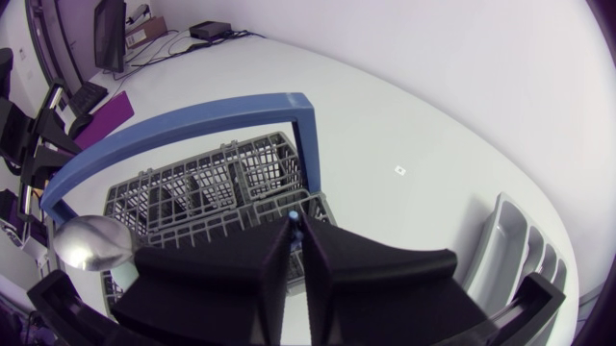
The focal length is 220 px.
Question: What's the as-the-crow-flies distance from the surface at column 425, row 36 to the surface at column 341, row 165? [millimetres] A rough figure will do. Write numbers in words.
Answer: three hundred eighty-three millimetres

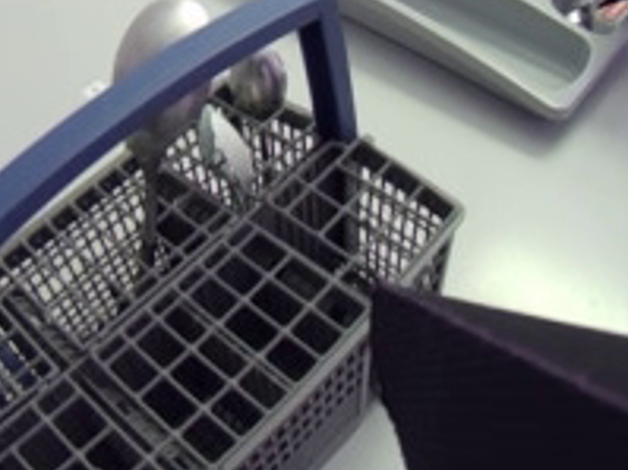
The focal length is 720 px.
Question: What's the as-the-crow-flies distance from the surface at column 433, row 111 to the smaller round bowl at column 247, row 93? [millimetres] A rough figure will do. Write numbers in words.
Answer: two hundred five millimetres

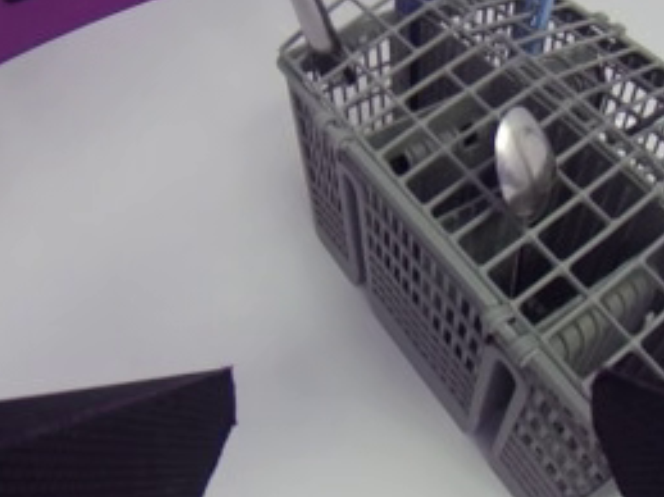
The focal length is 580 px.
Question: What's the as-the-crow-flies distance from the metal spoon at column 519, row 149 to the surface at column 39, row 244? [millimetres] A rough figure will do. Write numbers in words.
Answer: three hundred thirteen millimetres

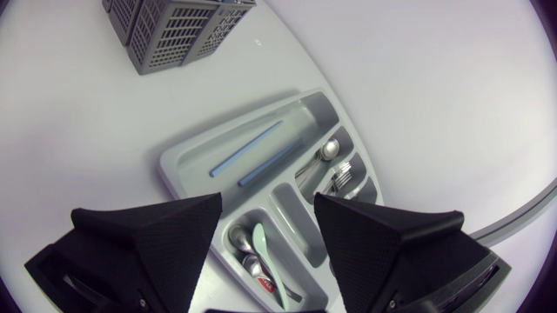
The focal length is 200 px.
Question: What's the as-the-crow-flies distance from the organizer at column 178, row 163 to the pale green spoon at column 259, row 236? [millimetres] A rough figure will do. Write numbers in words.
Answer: one hundred sixteen millimetres

